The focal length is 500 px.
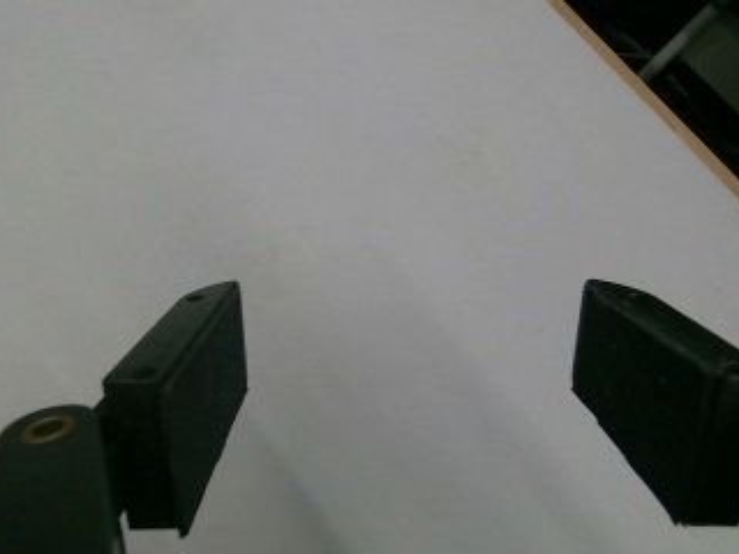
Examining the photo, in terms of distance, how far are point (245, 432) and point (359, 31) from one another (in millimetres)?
210

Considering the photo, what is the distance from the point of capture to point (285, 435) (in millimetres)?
163

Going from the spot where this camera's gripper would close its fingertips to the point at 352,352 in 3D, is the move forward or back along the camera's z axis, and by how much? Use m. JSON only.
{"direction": "forward", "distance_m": 0.072}

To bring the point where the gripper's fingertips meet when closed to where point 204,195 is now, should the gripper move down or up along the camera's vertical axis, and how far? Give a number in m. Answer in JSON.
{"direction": "up", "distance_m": 0.037}

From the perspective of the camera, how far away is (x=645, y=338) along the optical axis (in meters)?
0.080

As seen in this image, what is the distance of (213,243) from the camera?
0.595 ft

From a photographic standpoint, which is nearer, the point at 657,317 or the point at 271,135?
the point at 657,317

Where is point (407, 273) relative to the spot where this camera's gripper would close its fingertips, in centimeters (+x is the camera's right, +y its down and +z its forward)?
(0.8, -0.8, 9.6)

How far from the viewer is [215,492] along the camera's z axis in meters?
0.148

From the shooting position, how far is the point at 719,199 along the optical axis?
13.12 inches

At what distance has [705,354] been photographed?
0.232 feet

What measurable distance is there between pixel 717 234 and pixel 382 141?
0.229m

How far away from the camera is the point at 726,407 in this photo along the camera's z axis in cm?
6.6

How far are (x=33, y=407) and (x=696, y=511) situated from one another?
0.515ft

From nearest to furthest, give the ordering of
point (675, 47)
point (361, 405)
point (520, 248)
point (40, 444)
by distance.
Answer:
1. point (40, 444)
2. point (361, 405)
3. point (520, 248)
4. point (675, 47)

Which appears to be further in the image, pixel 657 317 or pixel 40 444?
pixel 657 317

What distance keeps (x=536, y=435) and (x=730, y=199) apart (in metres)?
0.256

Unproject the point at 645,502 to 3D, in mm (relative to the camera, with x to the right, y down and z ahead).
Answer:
(113, 92, 205)

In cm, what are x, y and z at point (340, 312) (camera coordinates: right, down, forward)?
(-1.1, 1.3, 18.9)

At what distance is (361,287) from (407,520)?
3.32 inches

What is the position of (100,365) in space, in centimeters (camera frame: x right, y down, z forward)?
(-8.1, 2.7, 15.1)

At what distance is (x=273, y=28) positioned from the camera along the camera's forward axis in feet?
0.788

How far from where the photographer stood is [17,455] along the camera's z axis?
0.190ft

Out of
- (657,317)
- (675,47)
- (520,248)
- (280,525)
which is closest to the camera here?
(657,317)

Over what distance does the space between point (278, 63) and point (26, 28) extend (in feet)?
0.323

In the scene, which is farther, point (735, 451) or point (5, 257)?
point (5, 257)

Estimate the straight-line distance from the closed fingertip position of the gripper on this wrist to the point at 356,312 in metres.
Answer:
0.081
